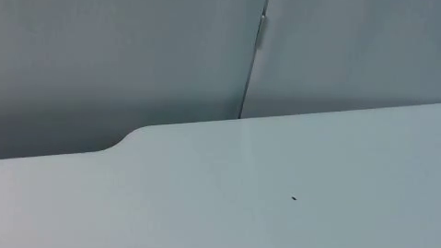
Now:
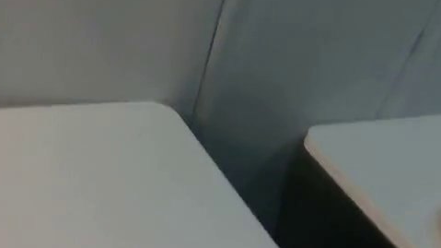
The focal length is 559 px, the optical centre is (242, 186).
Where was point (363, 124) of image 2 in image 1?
out of view
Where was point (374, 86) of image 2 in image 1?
out of view
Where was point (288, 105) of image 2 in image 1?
out of view
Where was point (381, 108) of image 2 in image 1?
out of view
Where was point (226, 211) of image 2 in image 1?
out of view
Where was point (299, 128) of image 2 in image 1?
out of view
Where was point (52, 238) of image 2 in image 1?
out of view
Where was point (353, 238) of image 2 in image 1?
out of view
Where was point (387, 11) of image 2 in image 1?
out of view
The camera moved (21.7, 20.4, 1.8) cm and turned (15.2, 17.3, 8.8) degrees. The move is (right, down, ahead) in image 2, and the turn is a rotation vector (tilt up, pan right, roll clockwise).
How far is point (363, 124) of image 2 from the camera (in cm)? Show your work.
Match in image 1: out of view, so can't triangulate
Depth ≈ 107.4 cm
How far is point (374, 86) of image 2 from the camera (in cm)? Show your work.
Match in image 1: out of view, so can't triangulate
Depth ≈ 101.8 cm
